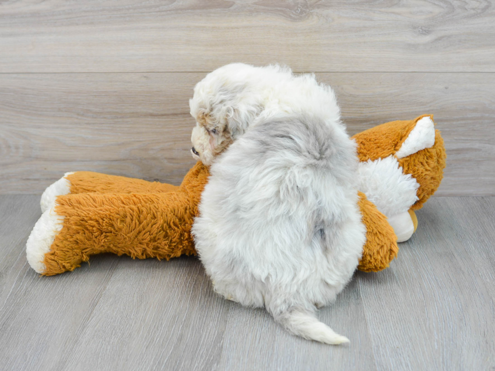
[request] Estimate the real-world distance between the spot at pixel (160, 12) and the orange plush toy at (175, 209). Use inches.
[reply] 12
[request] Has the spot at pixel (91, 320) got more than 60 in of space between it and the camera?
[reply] Nope
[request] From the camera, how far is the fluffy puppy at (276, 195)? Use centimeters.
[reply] 70
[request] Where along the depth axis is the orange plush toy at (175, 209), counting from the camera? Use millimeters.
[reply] 806
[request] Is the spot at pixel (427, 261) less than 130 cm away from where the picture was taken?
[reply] Yep
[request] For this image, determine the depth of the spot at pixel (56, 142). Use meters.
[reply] 1.01
